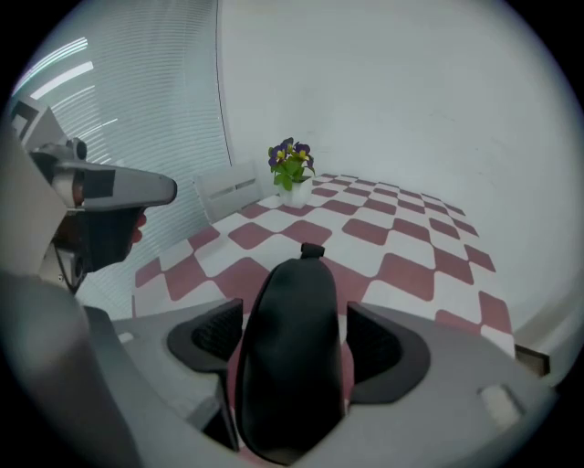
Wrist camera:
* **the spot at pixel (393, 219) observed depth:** 26.8 cm.
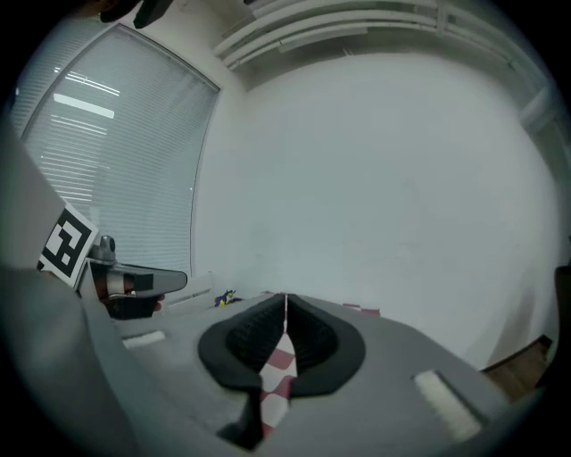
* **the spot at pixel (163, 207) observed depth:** 55.1 cm.
